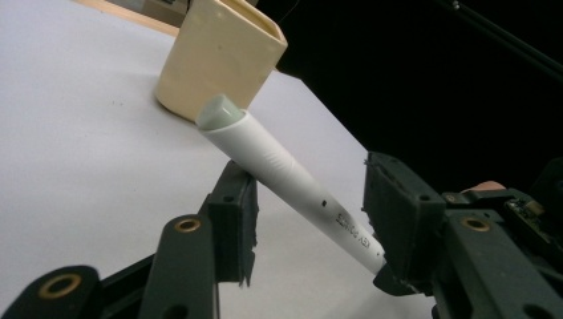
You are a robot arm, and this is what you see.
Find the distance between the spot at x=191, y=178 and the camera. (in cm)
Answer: ~22.6 centimetres
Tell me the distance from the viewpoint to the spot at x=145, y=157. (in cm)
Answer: ~21.4 centimetres
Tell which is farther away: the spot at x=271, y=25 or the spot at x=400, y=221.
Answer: the spot at x=271, y=25
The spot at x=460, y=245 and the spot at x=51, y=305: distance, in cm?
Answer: ~7.8 centimetres
